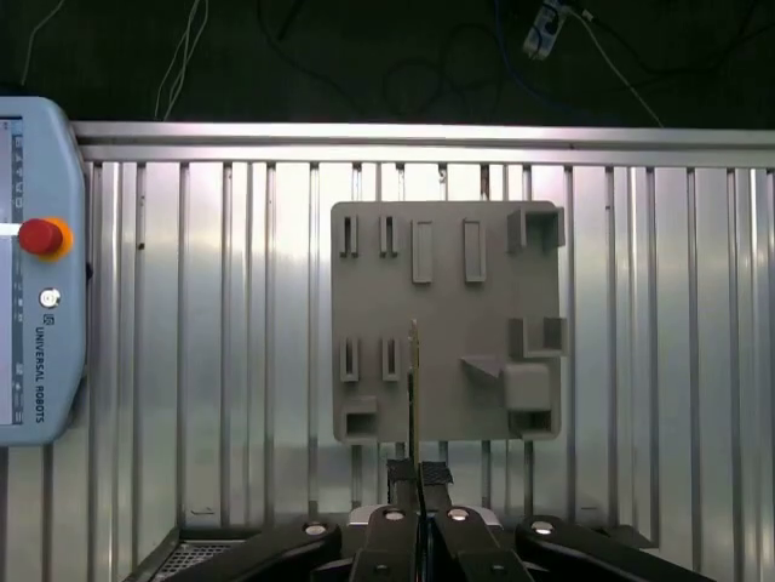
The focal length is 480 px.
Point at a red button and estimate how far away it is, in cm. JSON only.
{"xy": [39, 235], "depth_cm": 38.1}
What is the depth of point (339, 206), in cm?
43.7
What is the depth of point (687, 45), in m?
1.317
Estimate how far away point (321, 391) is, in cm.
43.8
